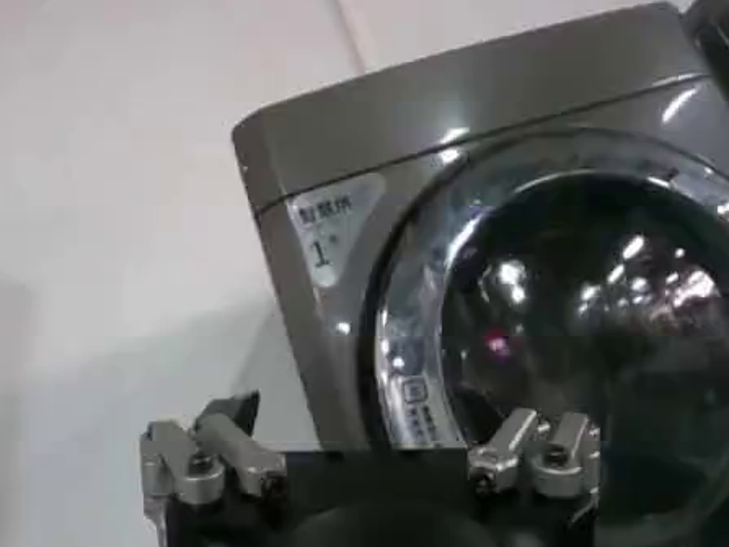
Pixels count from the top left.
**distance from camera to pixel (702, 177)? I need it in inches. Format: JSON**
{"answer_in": 27.1}

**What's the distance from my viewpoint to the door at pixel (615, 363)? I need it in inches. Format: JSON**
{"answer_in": 27.4}

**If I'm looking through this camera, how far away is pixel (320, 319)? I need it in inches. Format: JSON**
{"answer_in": 24.9}

